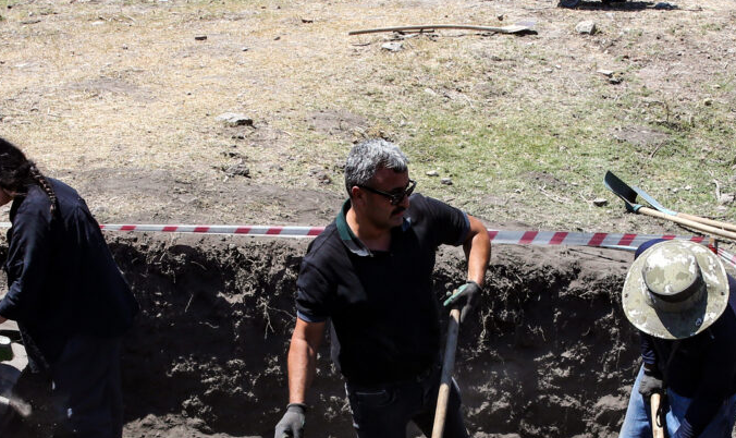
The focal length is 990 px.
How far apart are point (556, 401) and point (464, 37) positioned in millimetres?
6948

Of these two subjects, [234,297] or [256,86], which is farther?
[256,86]

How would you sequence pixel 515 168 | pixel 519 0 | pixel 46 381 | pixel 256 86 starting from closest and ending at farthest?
pixel 46 381
pixel 515 168
pixel 256 86
pixel 519 0

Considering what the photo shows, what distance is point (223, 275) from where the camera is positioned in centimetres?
663

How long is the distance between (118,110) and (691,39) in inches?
271

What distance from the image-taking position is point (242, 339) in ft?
22.0

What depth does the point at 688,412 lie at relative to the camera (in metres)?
4.39

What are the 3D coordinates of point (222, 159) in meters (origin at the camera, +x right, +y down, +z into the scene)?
(-1.25, -0.50, 8.62)

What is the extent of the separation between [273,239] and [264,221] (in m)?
0.51

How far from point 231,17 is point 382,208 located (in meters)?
10.7

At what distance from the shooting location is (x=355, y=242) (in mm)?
4182

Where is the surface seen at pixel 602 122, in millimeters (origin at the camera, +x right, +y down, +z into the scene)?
(2307, -932, 9725)

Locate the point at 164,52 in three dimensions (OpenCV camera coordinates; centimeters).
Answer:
(-248, -201, 1237)

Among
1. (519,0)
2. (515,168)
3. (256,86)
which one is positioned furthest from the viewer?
(519,0)

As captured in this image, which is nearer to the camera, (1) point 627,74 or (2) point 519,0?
(1) point 627,74

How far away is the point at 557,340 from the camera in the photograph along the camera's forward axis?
636cm

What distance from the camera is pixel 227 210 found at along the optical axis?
7.33 meters

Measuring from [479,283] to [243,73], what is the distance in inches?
288

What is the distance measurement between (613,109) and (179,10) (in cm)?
729

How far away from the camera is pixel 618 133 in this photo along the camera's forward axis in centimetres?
942

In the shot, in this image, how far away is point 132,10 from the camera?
14761 mm

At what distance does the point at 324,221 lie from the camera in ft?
23.2

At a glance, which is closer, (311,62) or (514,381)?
(514,381)
